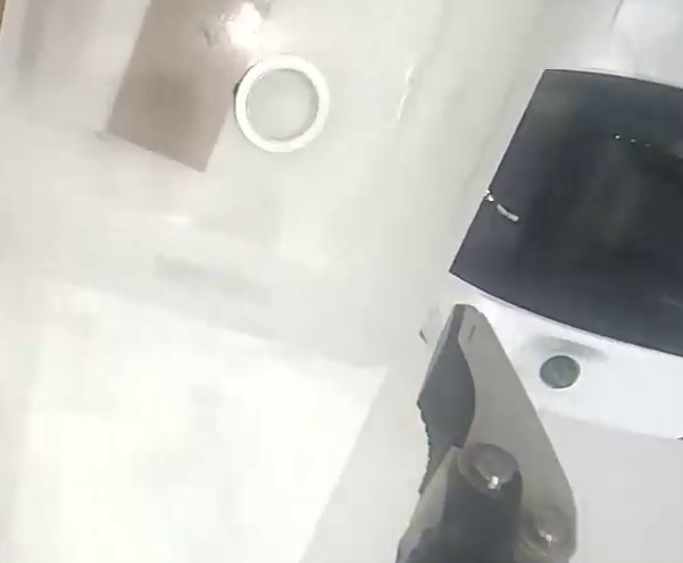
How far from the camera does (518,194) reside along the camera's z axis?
2.710ft

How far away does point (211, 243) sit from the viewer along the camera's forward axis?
31.9cm

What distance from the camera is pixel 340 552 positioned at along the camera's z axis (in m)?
1.09

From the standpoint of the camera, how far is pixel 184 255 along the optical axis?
318mm

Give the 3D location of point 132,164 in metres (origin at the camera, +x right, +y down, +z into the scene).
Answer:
(-0.116, -0.068, 0.294)

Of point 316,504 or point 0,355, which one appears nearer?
point 0,355

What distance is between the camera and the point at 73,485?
1.169ft

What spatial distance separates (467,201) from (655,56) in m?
0.59

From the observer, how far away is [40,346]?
1.041 feet

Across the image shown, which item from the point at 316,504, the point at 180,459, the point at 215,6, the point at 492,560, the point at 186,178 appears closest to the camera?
the point at 492,560

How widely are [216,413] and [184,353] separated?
0.05 metres

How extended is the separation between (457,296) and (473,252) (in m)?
0.07

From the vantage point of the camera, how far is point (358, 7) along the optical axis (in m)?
0.29

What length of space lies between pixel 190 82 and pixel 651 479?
1.49 metres

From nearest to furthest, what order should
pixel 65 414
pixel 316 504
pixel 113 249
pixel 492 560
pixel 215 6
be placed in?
pixel 492 560 < pixel 113 249 < pixel 215 6 < pixel 65 414 < pixel 316 504

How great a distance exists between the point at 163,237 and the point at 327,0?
0.15 m

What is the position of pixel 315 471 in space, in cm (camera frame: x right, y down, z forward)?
(-1.7, 13.3, 38.8)

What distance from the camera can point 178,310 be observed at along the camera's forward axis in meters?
0.23

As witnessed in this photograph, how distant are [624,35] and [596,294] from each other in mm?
307

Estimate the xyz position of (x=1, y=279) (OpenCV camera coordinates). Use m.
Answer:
(-0.206, -0.001, 0.298)

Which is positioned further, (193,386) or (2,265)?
(193,386)

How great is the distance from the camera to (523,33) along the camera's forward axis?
31.6cm

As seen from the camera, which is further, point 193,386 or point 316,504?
point 316,504
